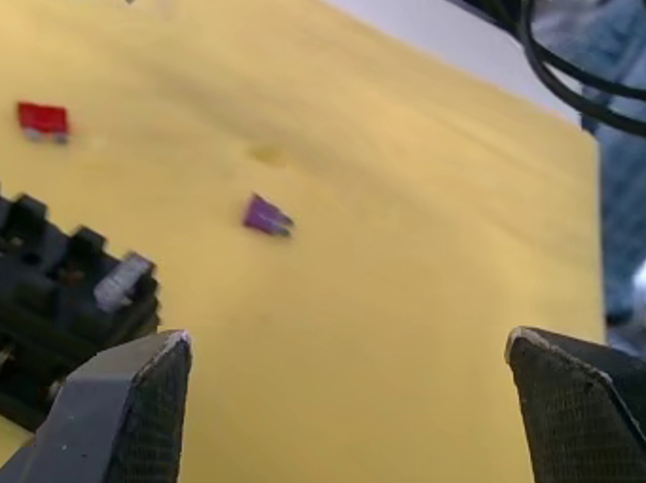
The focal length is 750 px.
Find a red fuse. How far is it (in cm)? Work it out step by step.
Pixel: (40, 124)
Edges: (17, 119), (68, 126)
Size in the image = sqrt((68 - 17)**2 + (126 - 119)**2) = 51 px
True size ~ 1.8 cm
Depth = focal length * true size / size in the image = 750 * 1.8 / 51 = 26.5 cm
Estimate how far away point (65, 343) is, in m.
0.177
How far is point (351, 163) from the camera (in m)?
0.354
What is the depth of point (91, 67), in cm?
32.7
